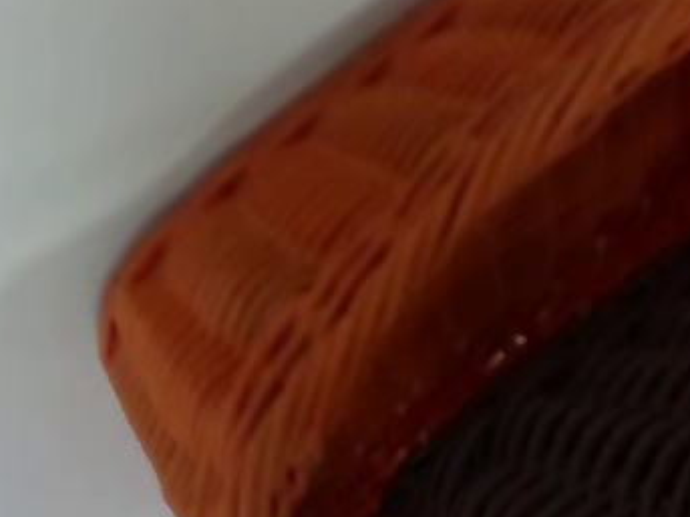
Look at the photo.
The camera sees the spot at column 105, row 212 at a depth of 10.6 inches.
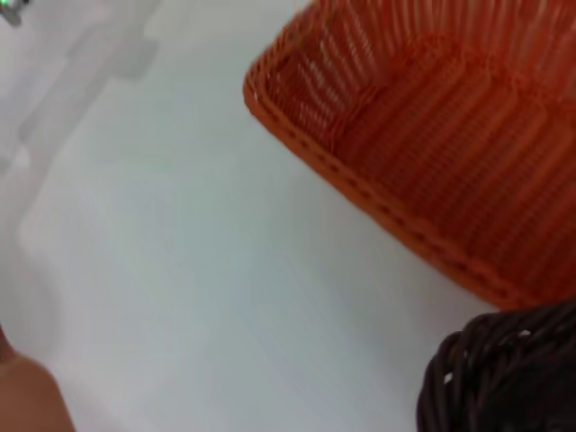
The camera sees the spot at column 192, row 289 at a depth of 15.9 inches.
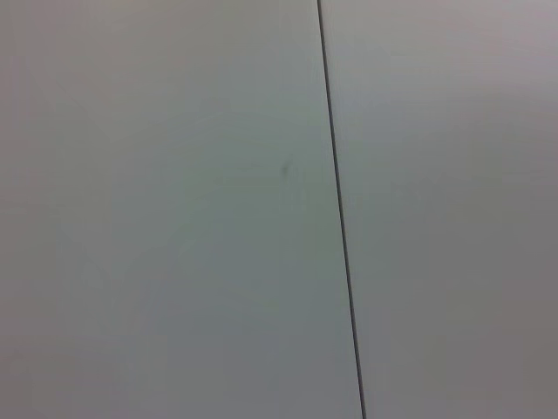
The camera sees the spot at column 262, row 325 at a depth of 16.8 inches.
